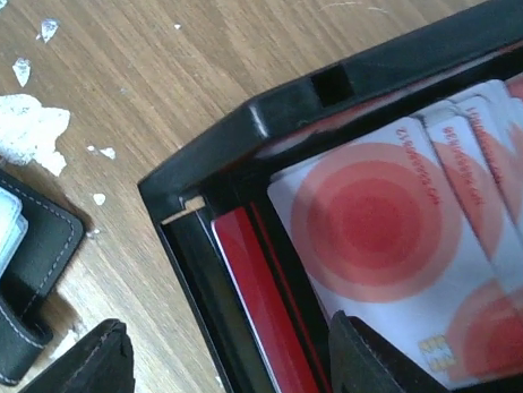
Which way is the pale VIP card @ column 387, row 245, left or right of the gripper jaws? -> right
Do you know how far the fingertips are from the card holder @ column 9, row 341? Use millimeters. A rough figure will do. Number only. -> 102
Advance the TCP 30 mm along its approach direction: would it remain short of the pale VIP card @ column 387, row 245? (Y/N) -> Y
